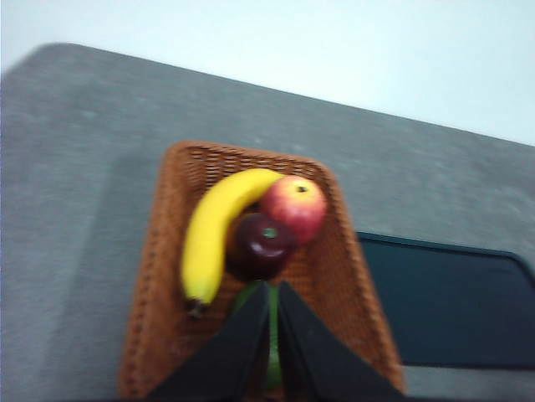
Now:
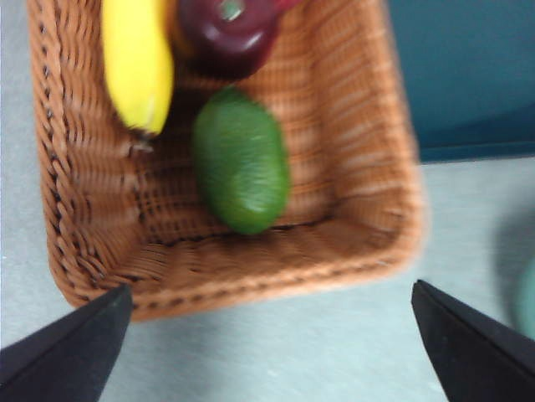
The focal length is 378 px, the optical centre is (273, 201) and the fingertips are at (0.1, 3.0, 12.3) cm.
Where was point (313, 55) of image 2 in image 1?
[313, 277]
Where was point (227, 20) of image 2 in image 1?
[266, 239]
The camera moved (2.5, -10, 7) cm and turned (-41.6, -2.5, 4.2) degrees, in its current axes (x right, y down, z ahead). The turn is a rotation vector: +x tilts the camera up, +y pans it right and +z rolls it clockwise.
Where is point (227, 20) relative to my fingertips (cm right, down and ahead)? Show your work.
Match in image 1: (266, 239)
Lens distortion: small
With the camera's turn undone = (266, 239) rotated by (41.6, 2.5, -4.2) degrees = (275, -72)
Disparity in y = -72 - 20 = -92 px
Pixels from centre = -72 - 201 = -273 px
Depth = (focal length · move down - pixels from centre · move ahead) / disparity = (378 · (-10) - (-273) · 7) / (-92) = (-3780 - (-1911)) / (-92) = -1869 / (-92) = 20.3 cm
Right of the camera = (x - centre x) · depth / focal length = (227 - 273) · 20.3 / 378 = -2.5 cm
Down from the camera = (y - centre y) · depth / focal length = (20 - 201) · 20.3 / 378 = -9.7 cm
Offset = (right, down, depth) - fingertips = (-2.5, -9.7, 20.3) - (0.1, 3.0, 12.3) = (-2.6, -12.7, 8.0) cm
Is that point where the fingertips would close? no
